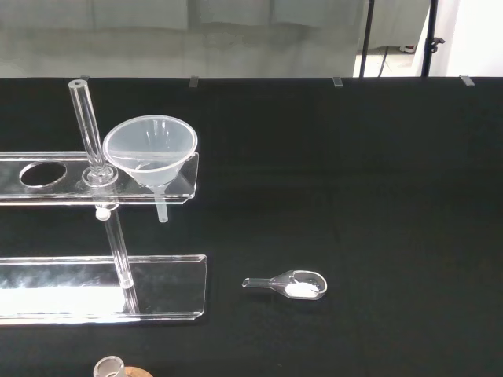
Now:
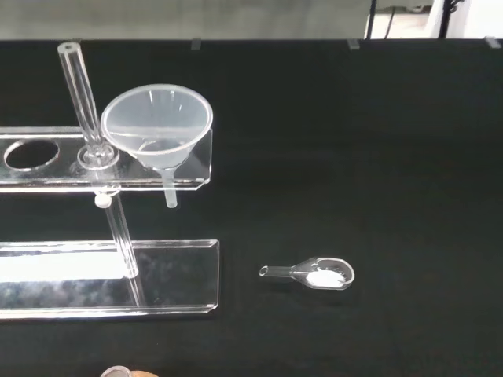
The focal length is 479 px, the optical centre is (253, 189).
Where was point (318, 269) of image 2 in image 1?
[295, 281]
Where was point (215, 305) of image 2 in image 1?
[201, 313]
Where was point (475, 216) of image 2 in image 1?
[441, 236]
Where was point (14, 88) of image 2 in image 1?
[26, 120]
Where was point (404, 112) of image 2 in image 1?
[381, 144]
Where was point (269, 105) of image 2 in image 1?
[258, 136]
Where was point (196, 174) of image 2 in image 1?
[183, 191]
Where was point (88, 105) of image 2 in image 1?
[93, 133]
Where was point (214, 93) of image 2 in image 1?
[209, 127]
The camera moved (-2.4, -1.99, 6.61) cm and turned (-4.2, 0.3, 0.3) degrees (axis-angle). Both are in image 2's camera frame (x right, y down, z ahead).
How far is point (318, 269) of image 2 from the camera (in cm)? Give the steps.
Same point in image 1: (295, 281)
Lens distortion: small
With the camera's turn undone = (295, 281) rotated by (4.2, -0.3, -0.3) degrees = (292, 245)
Parallax in x = 292 - 318 = -26 px
Pixels from centre = 292 - 253 = 39 px
Depth = (focal length * move right - pixels from centre * move ahead) / parallax = (479 * (-2.4) - 39 * 6.61) / (-26) = (-1149.6 - 257.79) / (-26) = -1407.39 / (-26) = 54.1 cm
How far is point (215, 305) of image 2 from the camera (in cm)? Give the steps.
Same point in image 1: (201, 313)
Lens distortion: small
With the camera's turn undone = (201, 313) rotated by (4.2, -0.3, -0.3) degrees = (200, 276)
Parallax in y = 276 - 305 = -29 px
Pixels from centre = 276 - 189 = 87 px
Depth = (focal length * move down - pixels from centre * move ahead) / parallax = (479 * (-1.99) - 87 * 6.61) / (-29) = (-953.21 - 575.07) / (-29) = -1528.28 / (-29) = 52.7 cm
